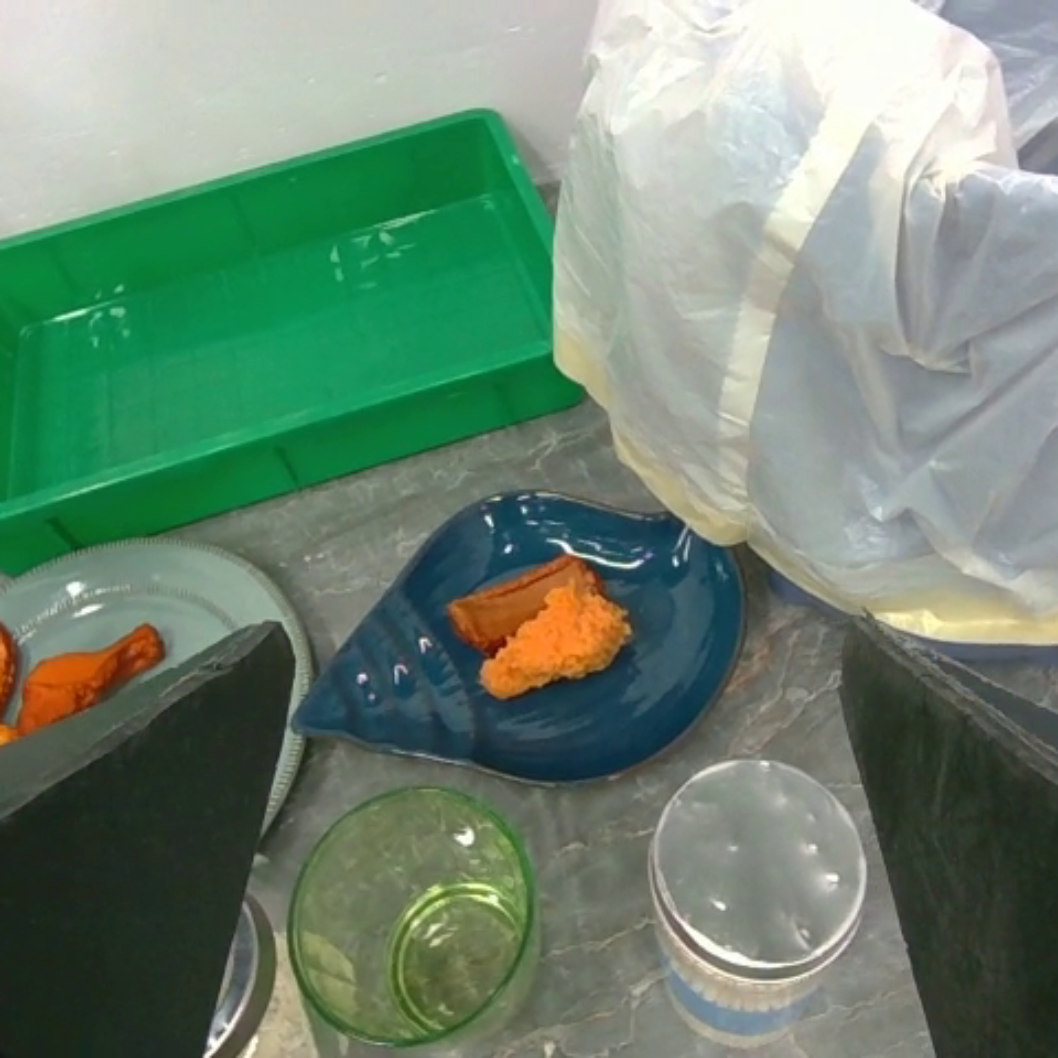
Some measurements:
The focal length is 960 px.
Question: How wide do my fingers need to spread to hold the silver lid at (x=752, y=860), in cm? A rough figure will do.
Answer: 6 cm

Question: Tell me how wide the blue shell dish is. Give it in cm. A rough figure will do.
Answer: 17 cm

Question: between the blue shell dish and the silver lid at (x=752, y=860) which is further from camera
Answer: the blue shell dish

